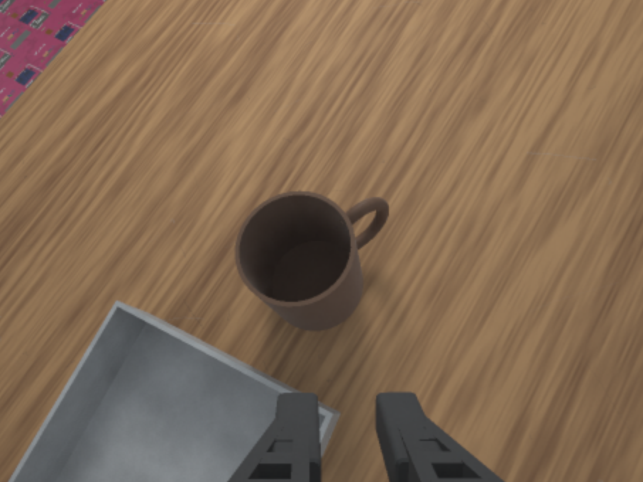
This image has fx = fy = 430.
**Question:** depth of the bin @ x=125, y=458
Round it.
**Answer:** 0.34 meters.

**Question:** Need depth of pixel x=283, y=149 from the camera. Round it.
**Answer:** 0.42 meters.

**Question:** From the camera, how far is the mug @ x=307, y=257? Round it.
**Answer:** 0.38 meters.

**Question:** is pixel x=355, y=411 further away than 0.2 meters from cam
(Y/N)
**Answer:** Y.

**Question:** Pixel x=75, y=387 and pixel x=504, y=55: which is further from the camera?
**Answer:** Pixel x=504, y=55.

